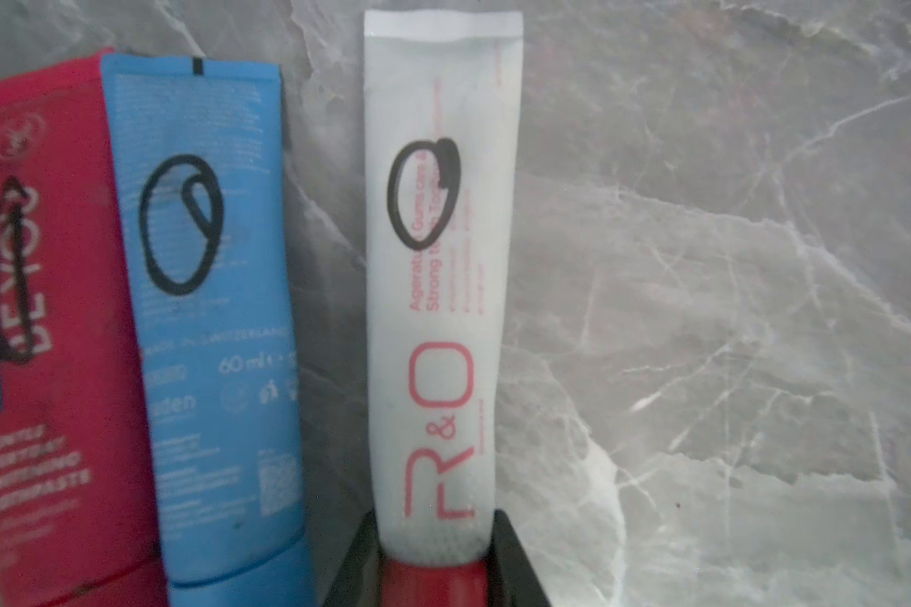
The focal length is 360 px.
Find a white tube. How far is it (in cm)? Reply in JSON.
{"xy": [443, 59], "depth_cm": 10.1}
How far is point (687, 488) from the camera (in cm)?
11.3
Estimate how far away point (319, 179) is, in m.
0.11
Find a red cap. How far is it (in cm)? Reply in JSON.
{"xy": [432, 599], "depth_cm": 8.0}
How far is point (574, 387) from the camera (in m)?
0.11
